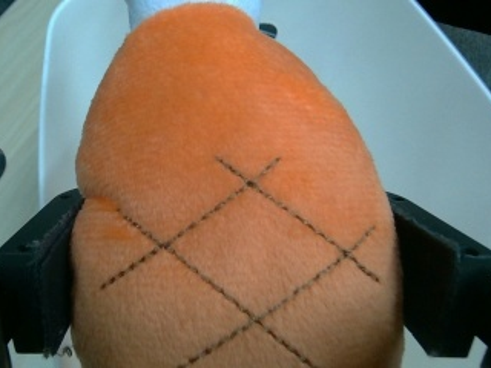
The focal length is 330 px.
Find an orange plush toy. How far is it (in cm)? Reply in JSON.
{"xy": [235, 262], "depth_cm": 6.2}
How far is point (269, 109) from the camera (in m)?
0.066
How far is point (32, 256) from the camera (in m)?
0.061
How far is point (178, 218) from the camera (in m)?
0.064
